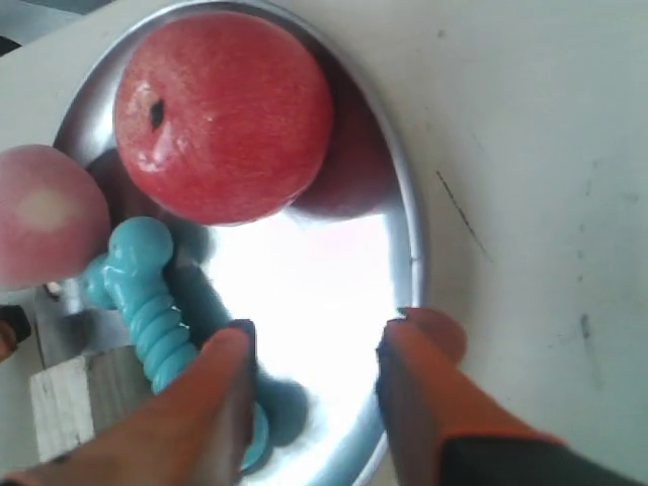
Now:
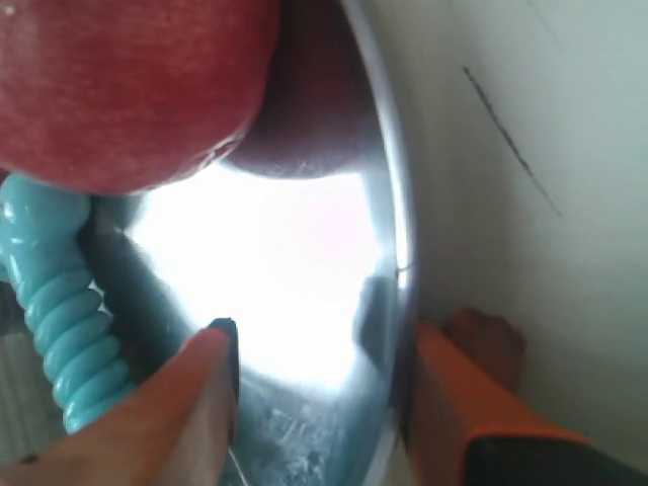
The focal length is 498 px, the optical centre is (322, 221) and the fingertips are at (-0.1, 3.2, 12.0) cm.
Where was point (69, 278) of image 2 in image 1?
[158, 301]
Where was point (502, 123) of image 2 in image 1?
[459, 205]
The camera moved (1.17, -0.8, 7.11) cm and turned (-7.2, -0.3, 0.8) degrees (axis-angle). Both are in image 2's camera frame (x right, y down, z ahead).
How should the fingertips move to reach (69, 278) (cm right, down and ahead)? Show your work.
Match in image 1: (158, 301)
Lens distortion: small
Corrected for the turn = (158, 301) rotated by (7.2, 0.3, -0.8) degrees = (164, 240)
Disparity in x = 164 − 69 = 95 px
Pixels from centre = 164 − 322 = -158 px
Depth = (focal length × move right − pixels from centre × move ahead) ÷ disparity = (498 × 1.17 − (-158) × 7.11) ÷ 95 = (582.66 − (-1123.38)) ÷ 95 = 1706.04 ÷ 95 = 18.0 cm
Right of the camera = (x − centre x) × depth ÷ focal length = (69 − 322) × 18.0 ÷ 498 = -9.1 cm
Down from the camera = (y − centre y) × depth ÷ focal length = (278 − 221) × 18.0 ÷ 498 = 2.1 cm
Offset = (right, down, depth) − fingertips = (-9.1, 2.1, 18.0) − (-0.1, 3.2, 12.0) = (-9.0, -1.1, 6.0) cm
Between the fingers? no
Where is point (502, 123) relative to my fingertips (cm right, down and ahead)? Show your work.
Match in image 1: (459, 205)
Lens distortion: small
Corrected for the turn = (459, 205) rotated by (7.2, 0.3, -0.8) degrees = (463, 140)
Disparity in x = 463 − 502 = -39 px
Pixels from centre = 463 − 322 = 141 px
Depth = (focal length × move right − pixels from centre × move ahead) ÷ disparity = (498 × 1.17 − 141 × 7.11) ÷ (-39) = (582.66 − 1002.51) ÷ (-39) = -419.85 ÷ (-39) = 10.8 cm
Right of the camera = (x − centre x) × depth ÷ focal length = (502 − 322) × 10.8 ÷ 498 = 3.9 cm
Down from the camera = (y − centre y) × depth ÷ focal length = (123 − 221) × 10.8 ÷ 498 = -2.1 cm
Offset = (right, down, depth) − fingertips = (3.9, -2.1, 10.8) − (-0.1, 3.2, 12.0) = (4.0, -5.3, -1.2) cm
Between the fingers? no
